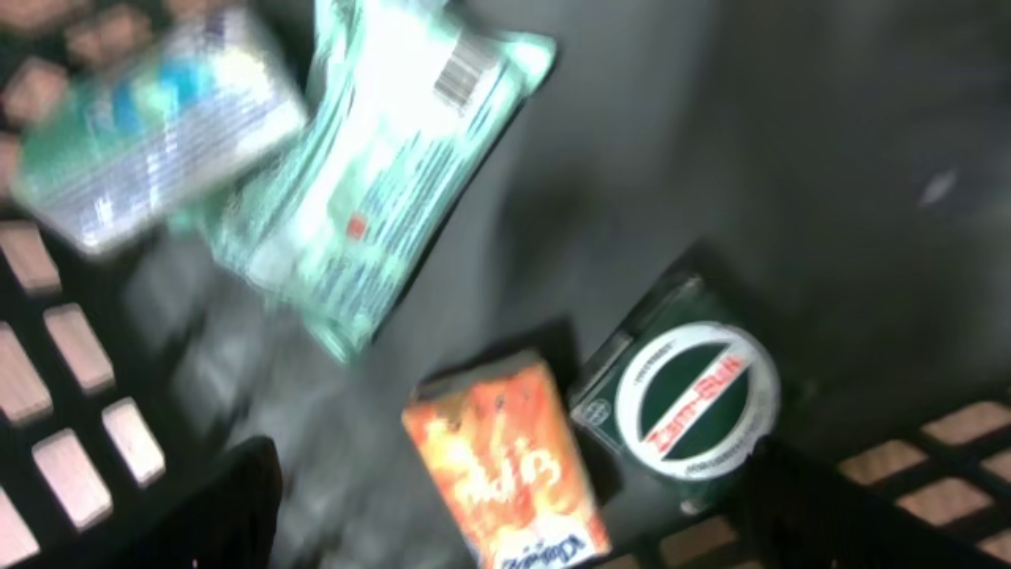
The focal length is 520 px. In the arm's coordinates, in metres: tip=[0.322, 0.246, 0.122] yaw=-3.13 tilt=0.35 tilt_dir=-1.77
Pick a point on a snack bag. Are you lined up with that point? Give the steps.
Snack bag: pixel (490, 433)
Going straight down, the gripper lands at: (487, 343)
Offset right in the picture ≈ 0.001 m
Offset up in the picture ≈ -0.023 m
Picture right, in the arm's axes = (cos(yaw), sin(yaw)) = (cos(-3.13), sin(-3.13)) = (-1.000, -0.012)
Picture up, in the arm's axes = (-sin(yaw), cos(yaw)) = (0.012, -1.000)
Move = offset right × picture right + offset up × picture up = 0.001 × (-1.000, -0.012) + (-0.023) × (0.012, -1.000) = (-0.001, 0.023) m
Goal = tip + move = (0.322, 0.246) + (-0.001, 0.023) = (0.321, 0.269) m
Length of the move = √((-0.001)² + 0.023²) = 0.023 m
Lined up (within 0.02 m)? 0.023 ≥ 0.02, so no
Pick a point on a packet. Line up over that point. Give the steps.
Packet: pixel (160, 127)
Going straight down, the gripper lands at: (487, 343)
Offset right in the picture ≈ -0.092 m
Offset up in the picture ≈ 0.071 m
Picture right, in the arm's axes = (cos(yaw), sin(yaw)) = (cos(-3.13), sin(-3.13)) = (-1.000, -0.012)
Picture up, in the arm's axes = (-sin(yaw), cos(yaw)) = (0.012, -1.000)
Move = offset right × picture right + offset up × picture up = -0.092 × (-1.000, -0.012) + 0.071 × (0.012, -1.000) = (0.093, -0.070) m
Goal = tip + move = (0.322, 0.246) + (0.093, -0.070) = (0.415, 0.176) m
Length of the move = √(0.093² + (-0.070)²) = 0.116 m
Lined up to begin with (within 0.02 m)? 0.116 ≥ 0.02, so no
